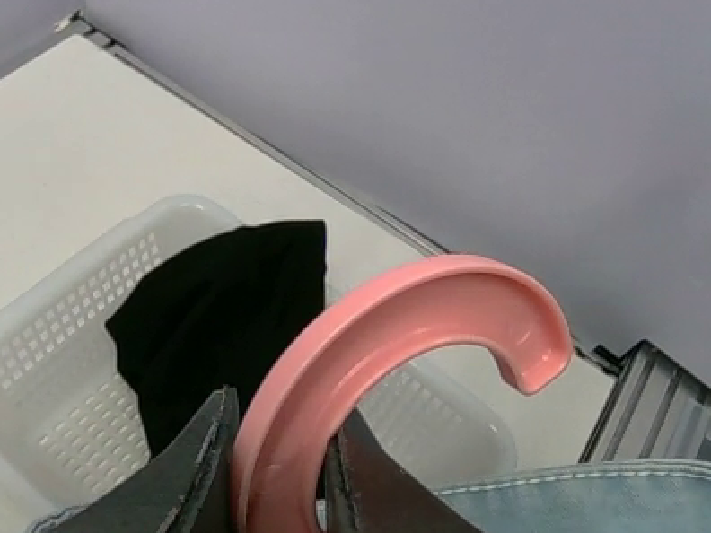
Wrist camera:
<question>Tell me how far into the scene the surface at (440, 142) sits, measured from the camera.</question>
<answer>about 712 mm</answer>
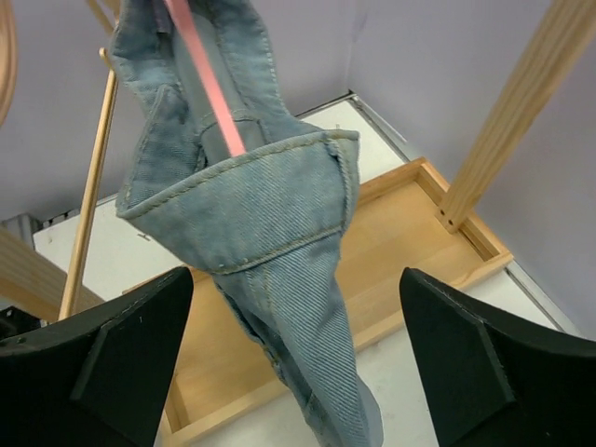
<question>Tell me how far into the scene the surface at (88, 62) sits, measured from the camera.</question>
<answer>about 554 mm</answer>
